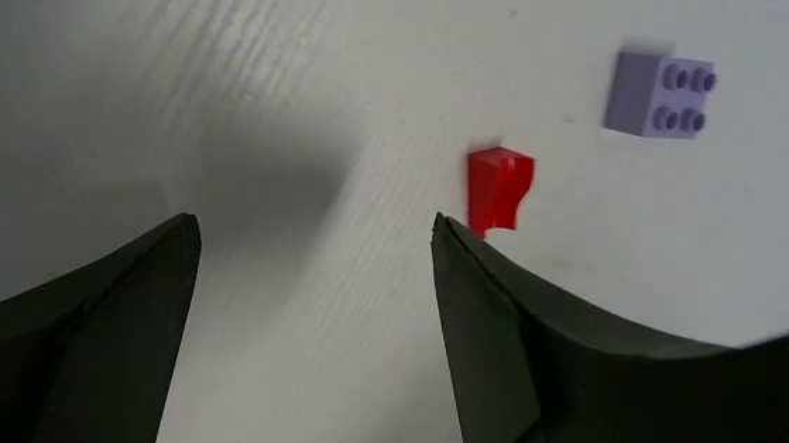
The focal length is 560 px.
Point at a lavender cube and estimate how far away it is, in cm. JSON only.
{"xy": [658, 93], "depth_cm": 21.0}
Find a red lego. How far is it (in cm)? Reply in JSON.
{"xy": [501, 172], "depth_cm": 19.6}
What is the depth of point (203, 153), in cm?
16.8
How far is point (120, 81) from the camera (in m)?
0.153
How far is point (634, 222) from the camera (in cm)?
25.2
